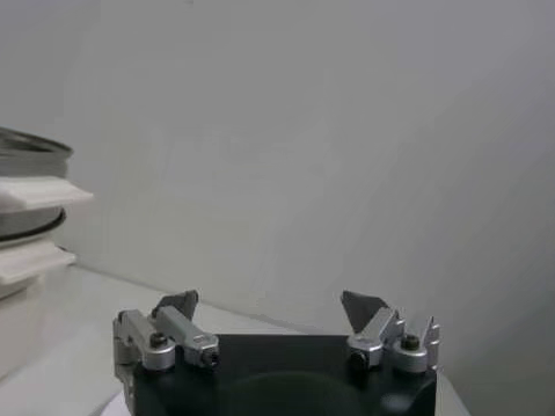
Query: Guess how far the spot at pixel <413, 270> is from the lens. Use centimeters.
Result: Approximately 56.9 cm.
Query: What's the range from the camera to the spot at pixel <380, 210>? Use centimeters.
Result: I'd estimate 56.5 cm.
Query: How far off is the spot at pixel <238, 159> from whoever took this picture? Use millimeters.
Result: Roughly 591 mm.
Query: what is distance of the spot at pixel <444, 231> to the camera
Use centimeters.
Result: The depth is 55.7 cm.
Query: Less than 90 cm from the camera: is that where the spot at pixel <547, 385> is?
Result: Yes
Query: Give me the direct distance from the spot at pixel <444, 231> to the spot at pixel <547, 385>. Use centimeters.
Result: ~26.5 cm
